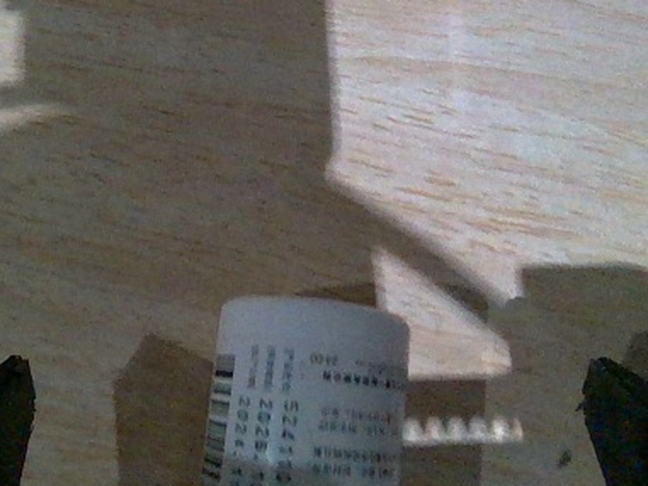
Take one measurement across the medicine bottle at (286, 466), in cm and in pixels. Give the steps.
Physical span ≈ 2.8 cm
Edge pixels: (203, 461), (400, 473)
Apparent span = √((400 - 203)² + (473 - 461)²) = 197 px
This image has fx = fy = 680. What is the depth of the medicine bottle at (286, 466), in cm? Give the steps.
Distance = focal length × physical span / apparent span = 680 × 2.8 / 197 = 9.7 cm
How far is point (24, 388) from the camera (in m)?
0.10
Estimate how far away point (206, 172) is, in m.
0.13
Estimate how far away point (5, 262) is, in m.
0.12
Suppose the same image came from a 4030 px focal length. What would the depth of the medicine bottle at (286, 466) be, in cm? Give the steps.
Distance = focal length × physical span / apparent span = 4030 × 2.8 / 197 = 57.3 cm
